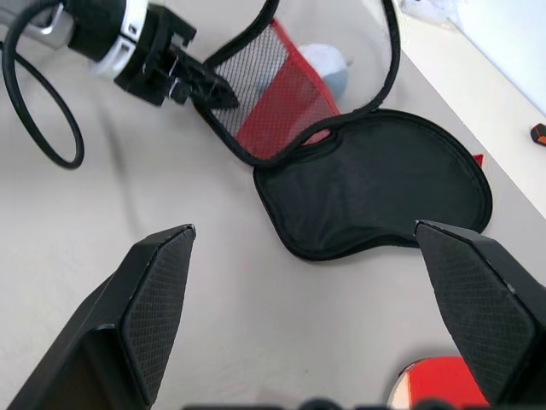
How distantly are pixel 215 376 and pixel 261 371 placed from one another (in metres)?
0.029

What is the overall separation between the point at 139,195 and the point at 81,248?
5.5 cm

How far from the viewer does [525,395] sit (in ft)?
0.205

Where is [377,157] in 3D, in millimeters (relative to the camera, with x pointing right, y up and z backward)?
(110, 48, -339)

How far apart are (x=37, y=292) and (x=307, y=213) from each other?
19.9 cm

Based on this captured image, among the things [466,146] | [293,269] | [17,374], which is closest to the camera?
[17,374]

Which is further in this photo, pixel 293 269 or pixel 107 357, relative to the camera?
pixel 293 269

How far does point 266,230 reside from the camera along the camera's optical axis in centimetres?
26.7

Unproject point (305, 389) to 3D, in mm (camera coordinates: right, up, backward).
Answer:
(24, -119, -216)

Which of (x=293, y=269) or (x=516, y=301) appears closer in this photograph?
(x=516, y=301)

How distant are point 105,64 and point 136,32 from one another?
1.24 inches

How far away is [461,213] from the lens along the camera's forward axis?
0.336 meters

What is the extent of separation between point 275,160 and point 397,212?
0.122 meters

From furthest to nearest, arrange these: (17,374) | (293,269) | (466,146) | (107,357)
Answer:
1. (466,146)
2. (293,269)
3. (17,374)
4. (107,357)

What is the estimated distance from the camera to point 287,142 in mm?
310

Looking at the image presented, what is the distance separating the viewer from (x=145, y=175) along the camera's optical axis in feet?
0.859

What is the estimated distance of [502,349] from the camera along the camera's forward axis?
66 millimetres

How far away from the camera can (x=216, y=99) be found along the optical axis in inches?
11.27

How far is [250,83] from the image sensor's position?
0.302 m

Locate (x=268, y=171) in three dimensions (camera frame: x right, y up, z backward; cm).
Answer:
(0.0, 3.0, -29.7)

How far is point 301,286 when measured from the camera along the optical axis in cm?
25.0

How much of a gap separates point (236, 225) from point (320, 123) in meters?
0.129
